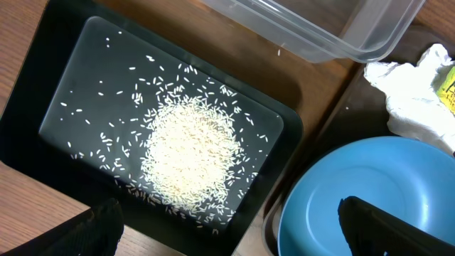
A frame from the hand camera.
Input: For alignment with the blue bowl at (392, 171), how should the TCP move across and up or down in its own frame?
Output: right 18.5 cm; down 8.4 cm
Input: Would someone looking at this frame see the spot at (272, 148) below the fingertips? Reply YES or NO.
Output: NO
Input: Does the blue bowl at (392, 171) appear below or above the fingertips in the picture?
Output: above
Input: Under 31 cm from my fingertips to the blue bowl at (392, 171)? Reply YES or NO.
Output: YES
